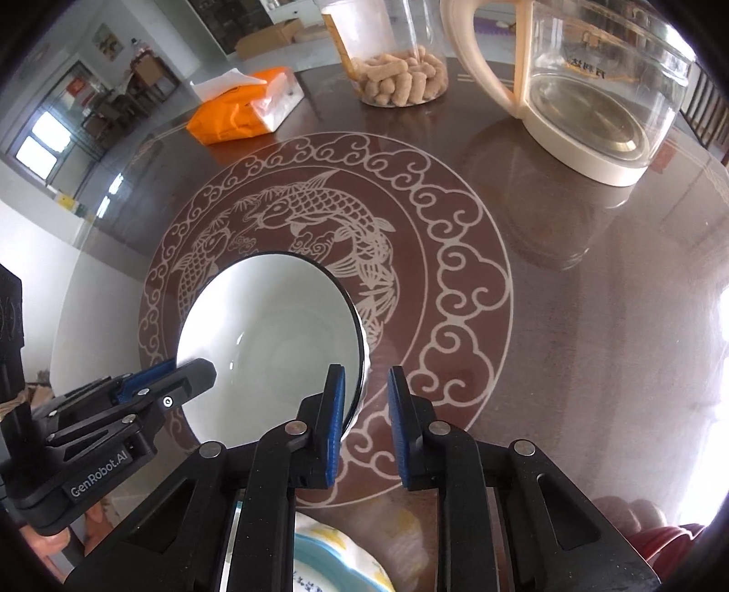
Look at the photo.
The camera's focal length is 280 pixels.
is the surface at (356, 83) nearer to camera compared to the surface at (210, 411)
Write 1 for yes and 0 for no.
0

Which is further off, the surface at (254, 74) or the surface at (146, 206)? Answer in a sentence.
The surface at (146, 206) sits farther back.

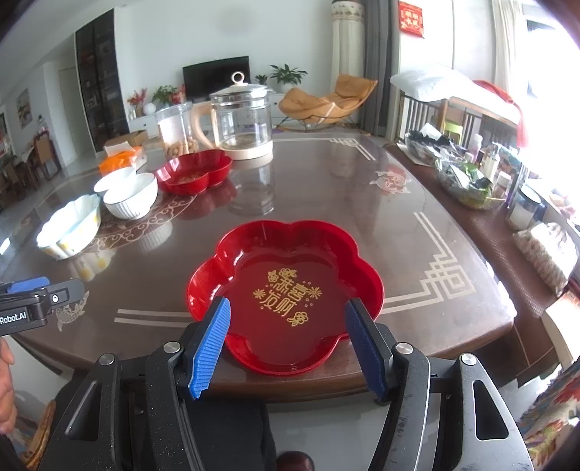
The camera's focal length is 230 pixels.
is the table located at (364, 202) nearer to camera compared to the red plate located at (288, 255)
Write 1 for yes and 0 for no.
0

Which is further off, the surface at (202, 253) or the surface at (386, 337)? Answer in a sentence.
The surface at (202, 253) sits farther back.

